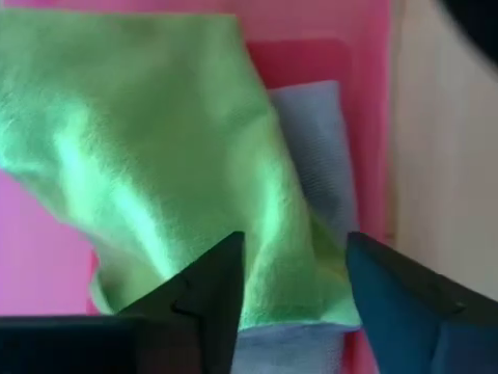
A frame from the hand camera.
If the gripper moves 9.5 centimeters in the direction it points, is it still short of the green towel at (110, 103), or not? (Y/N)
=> N
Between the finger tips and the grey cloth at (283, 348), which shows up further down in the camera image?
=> The grey cloth at (283, 348)
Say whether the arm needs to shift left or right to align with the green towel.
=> Left
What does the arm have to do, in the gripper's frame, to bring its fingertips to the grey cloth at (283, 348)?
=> Left by 0.4 centimeters; down by 7.8 centimeters; forward by 3.6 centimeters
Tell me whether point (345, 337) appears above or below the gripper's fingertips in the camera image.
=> Below
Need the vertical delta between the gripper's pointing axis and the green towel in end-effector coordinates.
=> Up by 4.1 centimeters
